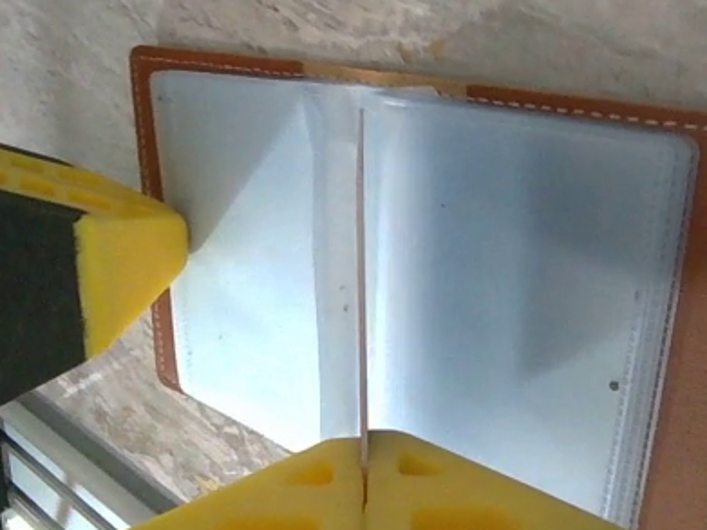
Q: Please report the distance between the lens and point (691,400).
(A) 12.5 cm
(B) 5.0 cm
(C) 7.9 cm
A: A
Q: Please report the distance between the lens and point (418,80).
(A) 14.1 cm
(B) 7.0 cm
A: A
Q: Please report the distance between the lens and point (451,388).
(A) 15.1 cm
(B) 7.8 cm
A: A
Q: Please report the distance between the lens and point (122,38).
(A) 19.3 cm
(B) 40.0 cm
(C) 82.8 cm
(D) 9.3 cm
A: A
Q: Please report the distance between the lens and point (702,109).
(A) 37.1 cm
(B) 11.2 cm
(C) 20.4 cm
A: B
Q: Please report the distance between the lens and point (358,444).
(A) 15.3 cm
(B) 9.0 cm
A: B
